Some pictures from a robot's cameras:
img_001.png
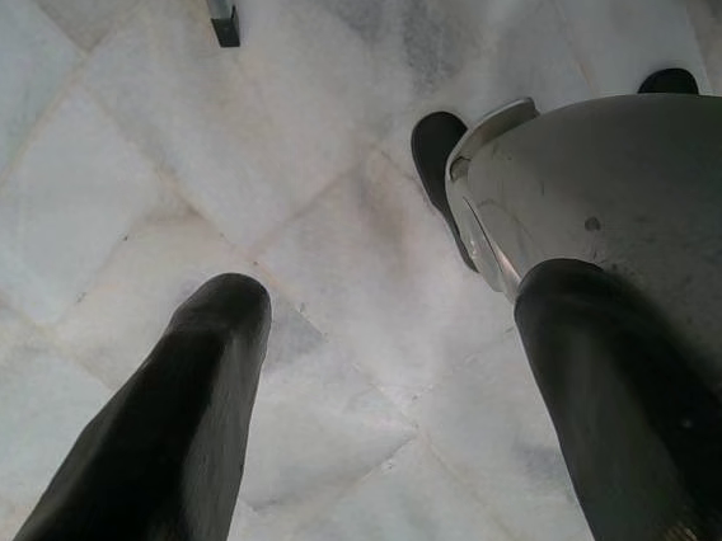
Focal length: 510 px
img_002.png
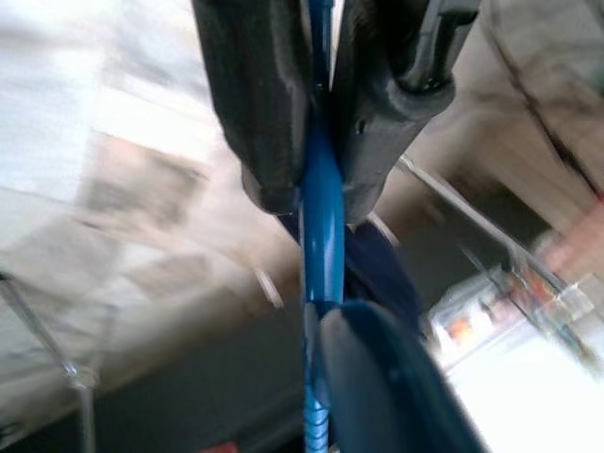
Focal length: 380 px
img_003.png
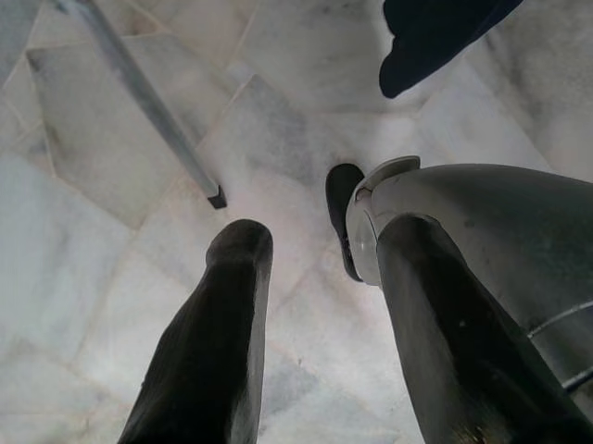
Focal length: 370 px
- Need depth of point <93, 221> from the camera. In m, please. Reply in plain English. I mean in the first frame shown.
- Relative to the camera, point <93, 221> sits at a depth of 0.593 m.
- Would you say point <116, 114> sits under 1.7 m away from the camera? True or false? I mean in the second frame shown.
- true
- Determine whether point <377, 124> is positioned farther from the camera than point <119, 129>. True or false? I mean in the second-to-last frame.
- false
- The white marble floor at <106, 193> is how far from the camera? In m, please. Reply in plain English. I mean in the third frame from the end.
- From the look of it, the white marble floor at <106, 193> is 0.585 m from the camera.
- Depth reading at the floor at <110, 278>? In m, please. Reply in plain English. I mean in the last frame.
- The picture puts the floor at <110, 278> at a depth of 0.629 m.
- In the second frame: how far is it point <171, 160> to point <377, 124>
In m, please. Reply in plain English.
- From point <171, 160> to point <377, 124> it is 1.046 m.
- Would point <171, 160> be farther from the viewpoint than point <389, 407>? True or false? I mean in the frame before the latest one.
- true
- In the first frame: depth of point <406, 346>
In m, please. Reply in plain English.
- The depth at point <406, 346> is 0.626 m.
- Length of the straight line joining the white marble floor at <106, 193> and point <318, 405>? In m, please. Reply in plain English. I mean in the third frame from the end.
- The 3D distance between the white marble floor at <106, 193> and point <318, 405> comes to 0.354 m.
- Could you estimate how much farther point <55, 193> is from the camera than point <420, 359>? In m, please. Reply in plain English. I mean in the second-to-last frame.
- Behind point <420, 359>, at a greater camera distance, sits point <55, 193>, by 0.863 m.
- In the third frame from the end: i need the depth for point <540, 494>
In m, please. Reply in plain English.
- Looking through the camera, point <540, 494> is about 0.674 m away.
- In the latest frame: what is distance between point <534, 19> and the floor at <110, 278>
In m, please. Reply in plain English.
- The estimated distance from the floor at <110, 278> to point <534, 19> is 0.780 m.
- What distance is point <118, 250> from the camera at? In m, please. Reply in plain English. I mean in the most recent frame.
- The camera sees point <118, 250> at a depth of 0.622 m.
